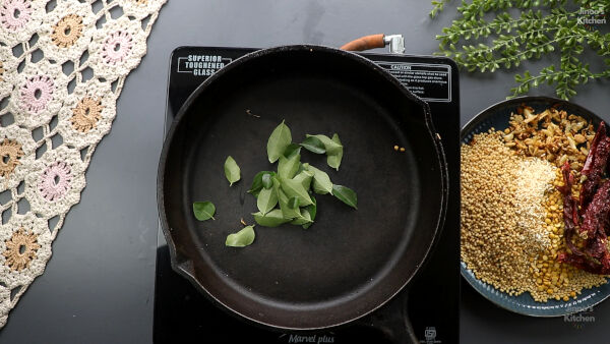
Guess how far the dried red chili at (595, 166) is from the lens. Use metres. 0.688 m
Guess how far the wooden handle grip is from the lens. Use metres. 0.684 m
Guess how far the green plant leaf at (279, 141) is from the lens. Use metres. 0.620 m
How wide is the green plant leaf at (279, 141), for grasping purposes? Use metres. 0.018 m
